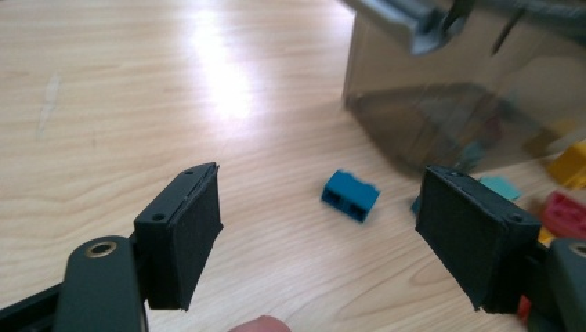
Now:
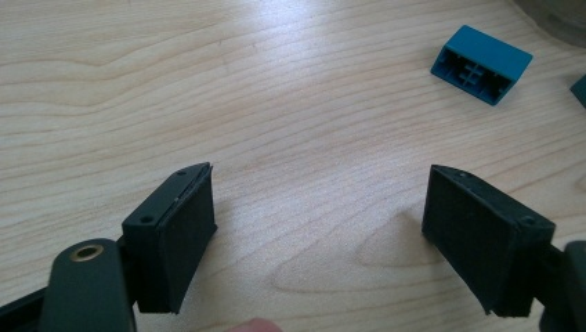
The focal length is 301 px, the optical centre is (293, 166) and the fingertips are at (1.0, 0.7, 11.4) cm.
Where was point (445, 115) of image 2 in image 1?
[329, 233]
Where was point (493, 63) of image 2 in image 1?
[355, 198]
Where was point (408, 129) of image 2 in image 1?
[303, 245]
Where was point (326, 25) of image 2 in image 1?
[250, 163]
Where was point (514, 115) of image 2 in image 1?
[374, 230]
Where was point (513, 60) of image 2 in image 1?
[367, 195]
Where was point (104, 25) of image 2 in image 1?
[71, 165]
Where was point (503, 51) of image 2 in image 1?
[362, 189]
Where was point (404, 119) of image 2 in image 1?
[300, 238]
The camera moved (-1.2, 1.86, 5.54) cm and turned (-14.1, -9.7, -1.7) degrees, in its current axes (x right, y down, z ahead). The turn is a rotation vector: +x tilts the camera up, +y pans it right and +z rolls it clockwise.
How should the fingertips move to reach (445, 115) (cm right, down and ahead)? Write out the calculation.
Same point in image 1: (329, 233)
Lens distortion: small
With the camera's turn undone = (329, 233) rotated by (14.1, 9.7, 1.7) degrees = (380, 160)
Disparity in x = 380 - 445 = -65 px
Pixels from centre = 380 - 293 = 87 px
Depth = (focal length * move right - pixels from centre * move ahead) / disparity = (301 * (-1.2) - 87 * 5.54) / (-65) = (-361.2 - 481.98) / (-65) = -843.18 / (-65) = 13.0 cm
Right of the camera = (x - centre x) * depth / focal length = (445 - 293) * 13.0 / 301 = 6.6 cm
Down from the camera = (y - centre y) * depth / focal length = (115 - 166) * 13.0 / 301 = -2.2 cm
Offset = (right, down, depth) - fingertips = (6.6, -2.2, 13.0) - (1.0, 0.7, 11.4) = (5.6, -2.9, 1.6) cm
Would closing now pinch that exact spot? no
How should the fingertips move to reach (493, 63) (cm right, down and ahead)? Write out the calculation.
Same point in image 1: (355, 198)
Lens distortion: small
With the camera's turn undone = (355, 198) rotated by (14.1, 9.7, 1.7) degrees = (411, 126)
Disparity in x = 411 - 493 = -82 px
Pixels from centre = 411 - 293 = 118 px
Depth = (focal length * move right - pixels from centre * move ahead) / disparity = (301 * (-1.2) - 118 * 5.54) / (-82) = (-361.2 - 653.72) / (-82) = -1014.92 / (-82) = 12.4 cm
Right of the camera = (x - centre x) * depth / focal length = (493 - 293) * 12.4 / 301 = 8.2 cm
Down from the camera = (y - centre y) * depth / focal length = (63 - 166) * 12.4 / 301 = -4.2 cm
Offset = (right, down, depth) - fingertips = (8.2, -4.2, 12.4) - (1.0, 0.7, 11.4) = (7.2, -4.9, 1.0) cm
Would closing now pinch that exact spot? no
